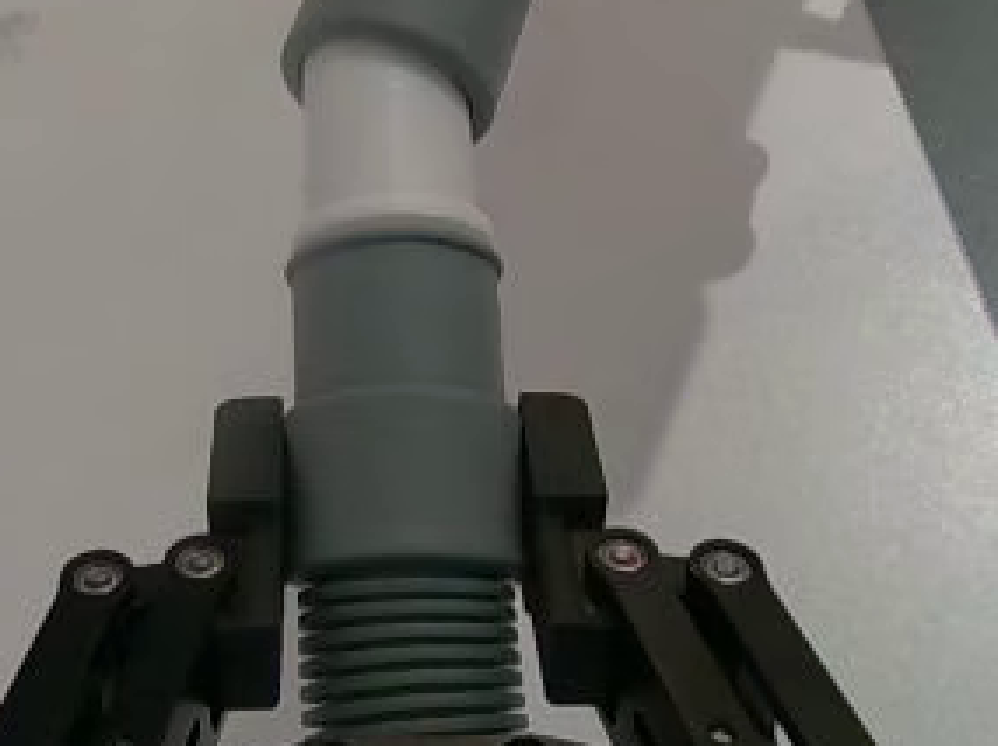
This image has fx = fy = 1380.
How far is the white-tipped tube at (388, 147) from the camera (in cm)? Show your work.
Physical span ≈ 1.9 cm
Edges: (306, 147), (470, 147)
Span in pixels = 470 − 306 = 164 px
Depth = focal length × physical span ÷ span in pixels = 1380 × 1.9 ÷ 164 = 16.0 cm
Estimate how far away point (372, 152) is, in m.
0.16
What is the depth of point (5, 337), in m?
0.27
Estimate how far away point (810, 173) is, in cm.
26.0
